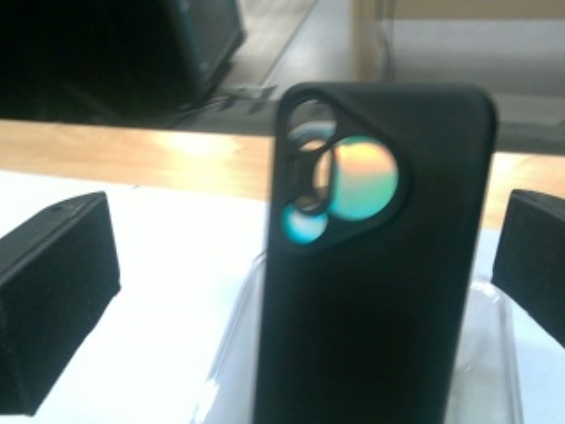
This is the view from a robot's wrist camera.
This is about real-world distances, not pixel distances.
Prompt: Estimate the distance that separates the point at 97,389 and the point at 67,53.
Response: ~4.5 feet

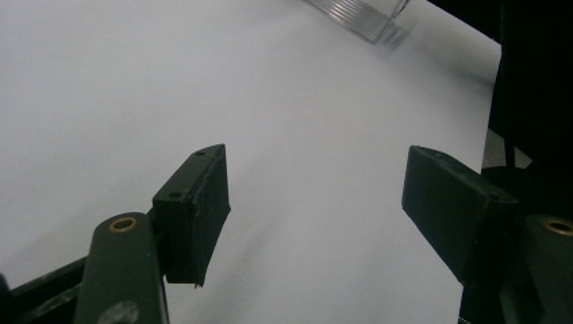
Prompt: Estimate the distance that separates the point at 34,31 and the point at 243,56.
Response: ~0.5 feet

